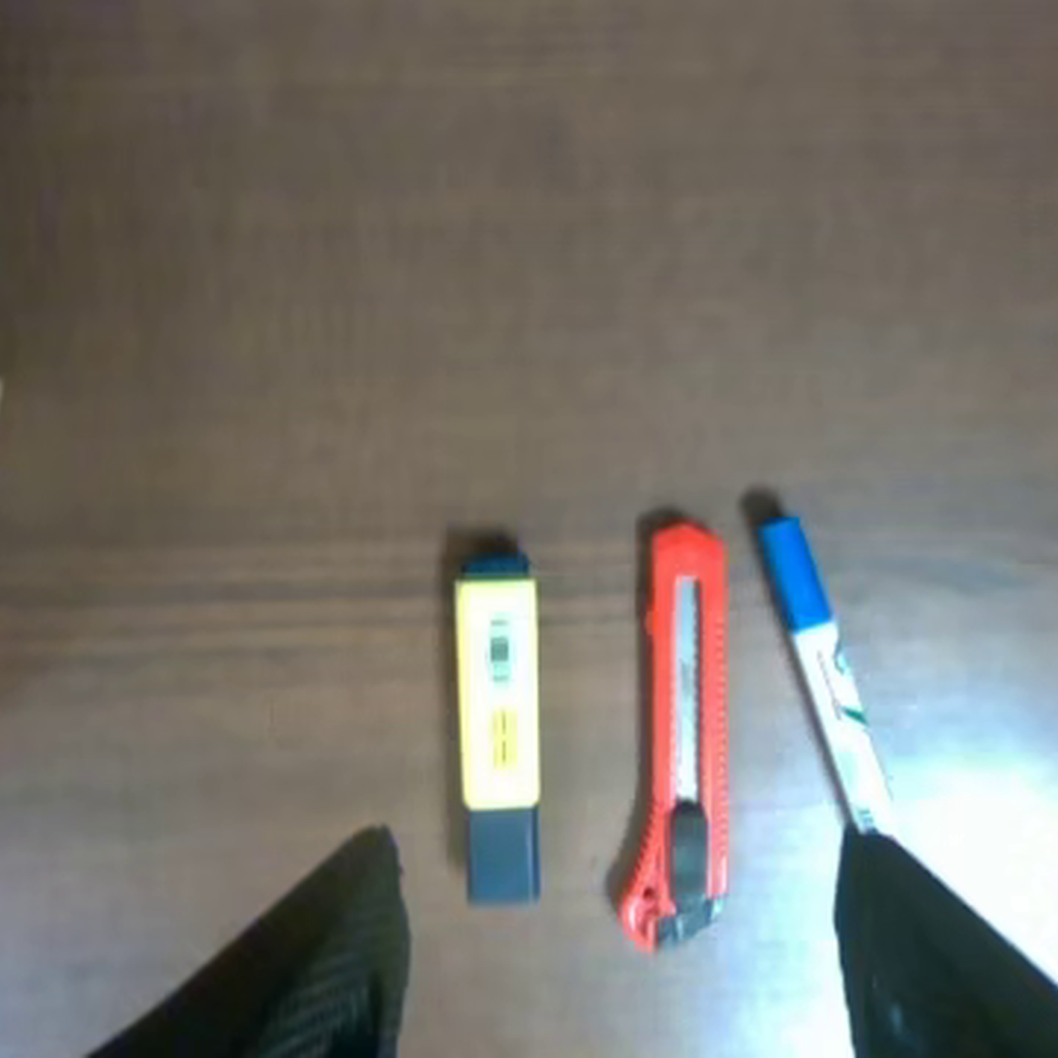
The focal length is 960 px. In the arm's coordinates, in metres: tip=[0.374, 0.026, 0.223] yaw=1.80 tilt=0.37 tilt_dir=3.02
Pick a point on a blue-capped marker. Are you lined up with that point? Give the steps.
Blue-capped marker: pixel (783, 533)
Spot straight below the gripper: (539, 576)
Gap right in the image ~ 0.081 m
Gap up in the image ~ 0.015 m
Image right, in the arm's axes = (cos(yaw), sin(yaw)) = (cos(1.80), sin(1.80)) = (-0.227, 0.974)
Image up, in the arm's axes = (-sin(yaw), cos(yaw)) = (-0.974, -0.227)
Move = gap right * image right + gap up * image up = 0.081 * (-0.227, 0.974) + 0.015 * (-0.974, -0.227) = (-0.033, 0.075) m
Target = tip + move = (0.374, 0.026) + (-0.033, 0.075) = (0.341, 0.101) m
Distance to move = sqrt((-0.033)**2 + 0.075**2) = 0.082 m
Lined up (within 0.02 m)? 0.082 >= 0.02, so no
